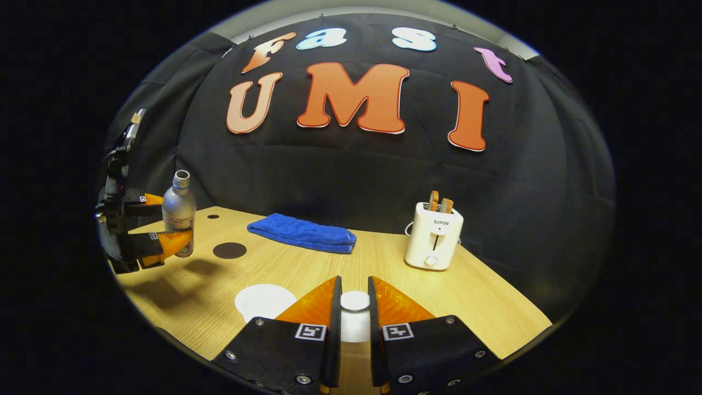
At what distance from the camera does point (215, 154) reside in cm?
66.3

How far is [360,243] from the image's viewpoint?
59.2cm

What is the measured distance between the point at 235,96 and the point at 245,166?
1.434 feet

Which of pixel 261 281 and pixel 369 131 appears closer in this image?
pixel 261 281

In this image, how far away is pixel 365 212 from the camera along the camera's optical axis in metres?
0.666

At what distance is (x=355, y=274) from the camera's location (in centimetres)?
39.1

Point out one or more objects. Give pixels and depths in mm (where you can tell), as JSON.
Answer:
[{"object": "dark round coaster", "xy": [229, 250], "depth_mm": 392}, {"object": "bottle", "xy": [179, 212]}, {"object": "white toaster", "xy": [433, 236], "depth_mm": 388}, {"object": "wooden table", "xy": [477, 308], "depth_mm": 221}, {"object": "folded blue towel", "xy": [300, 233], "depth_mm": 563}]

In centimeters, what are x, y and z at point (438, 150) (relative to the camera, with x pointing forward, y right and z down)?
(53.7, 30.3, -20.7)

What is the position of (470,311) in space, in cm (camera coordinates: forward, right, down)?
(21.6, 23.2, 24.3)

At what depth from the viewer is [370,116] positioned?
0.543 metres

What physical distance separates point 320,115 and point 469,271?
2.483ft

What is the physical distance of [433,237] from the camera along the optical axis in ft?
1.275

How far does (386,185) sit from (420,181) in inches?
5.03

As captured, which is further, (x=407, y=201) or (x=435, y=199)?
(x=407, y=201)

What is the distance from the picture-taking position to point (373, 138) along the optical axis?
570 mm

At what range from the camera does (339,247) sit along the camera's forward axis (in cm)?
50.7

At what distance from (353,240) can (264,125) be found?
2.051 feet

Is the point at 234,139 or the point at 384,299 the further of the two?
the point at 234,139
